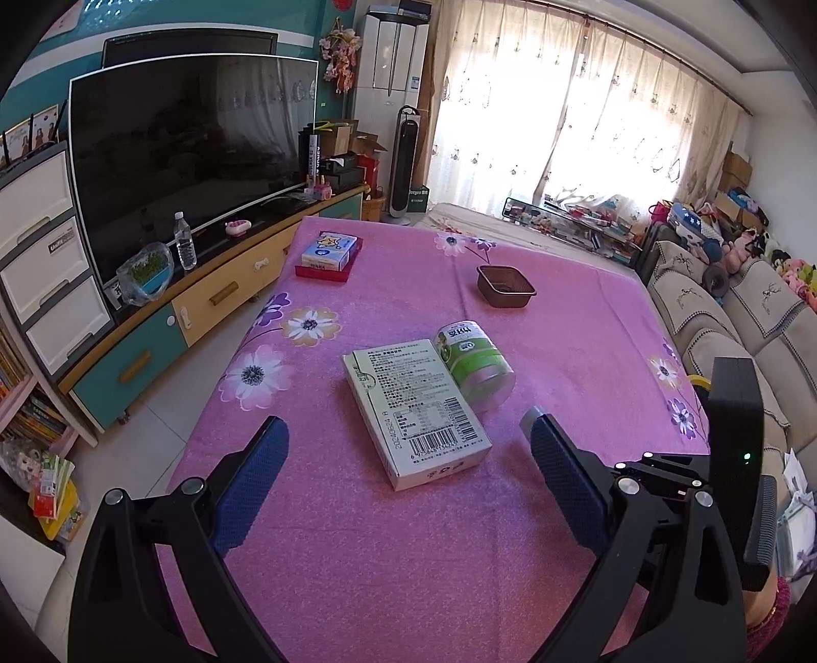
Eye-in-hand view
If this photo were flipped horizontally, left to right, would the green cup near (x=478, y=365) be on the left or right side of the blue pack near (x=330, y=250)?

Left

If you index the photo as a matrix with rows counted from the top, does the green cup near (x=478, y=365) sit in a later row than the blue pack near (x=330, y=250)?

Yes

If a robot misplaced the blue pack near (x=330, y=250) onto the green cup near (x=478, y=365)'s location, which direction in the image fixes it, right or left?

Left

